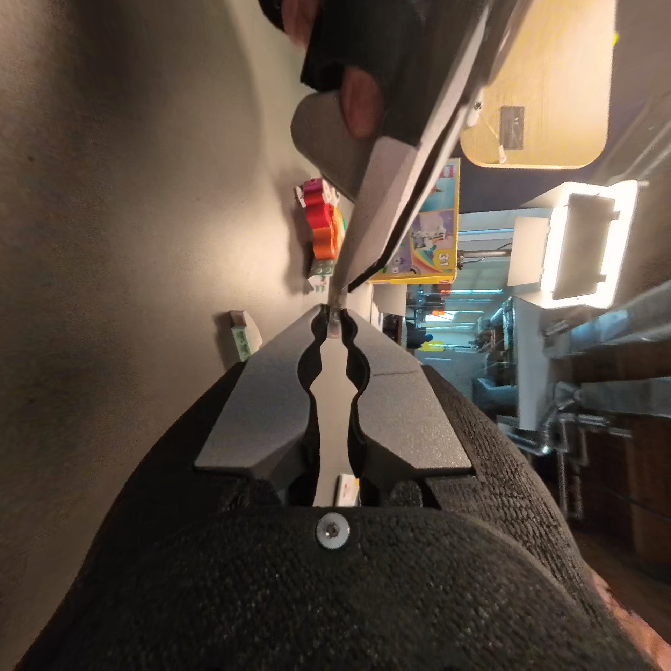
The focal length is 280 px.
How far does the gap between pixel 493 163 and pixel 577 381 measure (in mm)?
5188

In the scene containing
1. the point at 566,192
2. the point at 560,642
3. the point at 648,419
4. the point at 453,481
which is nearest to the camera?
the point at 560,642

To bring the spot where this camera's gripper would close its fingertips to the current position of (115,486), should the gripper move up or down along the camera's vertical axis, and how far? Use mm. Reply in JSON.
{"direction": "down", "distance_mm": 64}

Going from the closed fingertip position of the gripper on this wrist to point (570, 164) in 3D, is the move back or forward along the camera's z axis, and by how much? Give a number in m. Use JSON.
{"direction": "forward", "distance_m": 0.315}

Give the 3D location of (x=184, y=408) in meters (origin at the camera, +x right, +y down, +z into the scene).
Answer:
(-0.064, 0.031, 0.119)

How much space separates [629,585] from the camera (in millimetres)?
2741

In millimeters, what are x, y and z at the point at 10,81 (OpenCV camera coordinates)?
(-77, -60, 67)

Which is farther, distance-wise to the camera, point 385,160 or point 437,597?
point 385,160

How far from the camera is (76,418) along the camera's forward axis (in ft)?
0.268

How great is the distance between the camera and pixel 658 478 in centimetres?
296.6

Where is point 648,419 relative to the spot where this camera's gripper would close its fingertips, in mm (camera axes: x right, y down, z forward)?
(3329, 908, 2844)

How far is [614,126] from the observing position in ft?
4.723

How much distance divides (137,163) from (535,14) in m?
0.705

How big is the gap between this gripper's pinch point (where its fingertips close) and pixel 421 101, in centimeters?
9.2

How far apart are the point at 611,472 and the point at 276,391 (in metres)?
5.143

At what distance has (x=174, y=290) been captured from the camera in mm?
113

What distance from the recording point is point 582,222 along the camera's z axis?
0.471m

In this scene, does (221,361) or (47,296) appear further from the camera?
(221,361)

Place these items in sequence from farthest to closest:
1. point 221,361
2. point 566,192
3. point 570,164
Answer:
1. point 566,192
2. point 570,164
3. point 221,361

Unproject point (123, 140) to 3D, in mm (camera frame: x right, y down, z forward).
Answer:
(-69, -64, 92)

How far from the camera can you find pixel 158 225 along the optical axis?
105mm

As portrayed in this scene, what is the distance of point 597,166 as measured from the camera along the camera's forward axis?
1759 millimetres

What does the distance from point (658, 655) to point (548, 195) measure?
476.6cm

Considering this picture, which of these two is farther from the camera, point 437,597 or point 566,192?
point 566,192

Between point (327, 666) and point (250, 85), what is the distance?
222 millimetres

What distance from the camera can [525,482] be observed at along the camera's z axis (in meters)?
0.061
